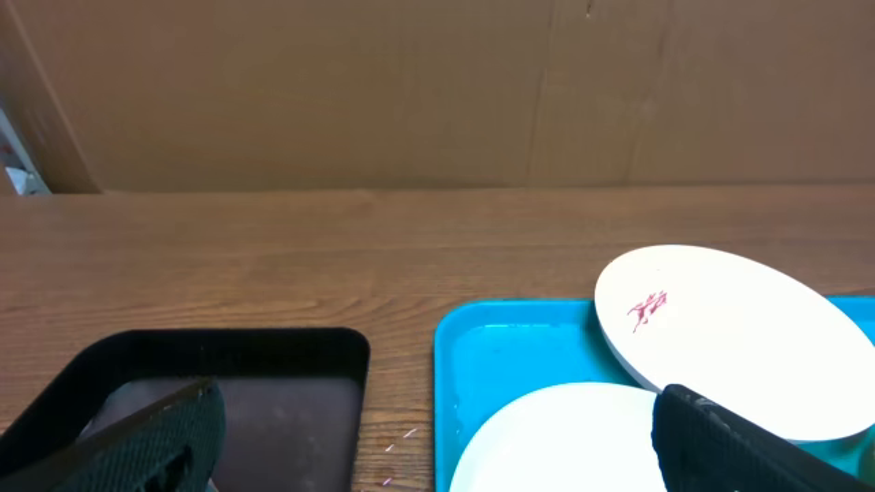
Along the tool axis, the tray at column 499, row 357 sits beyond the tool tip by 0.192 m.
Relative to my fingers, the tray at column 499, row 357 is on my right.
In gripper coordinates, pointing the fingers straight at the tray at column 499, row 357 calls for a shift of 0.046 m right and 0.149 m down.
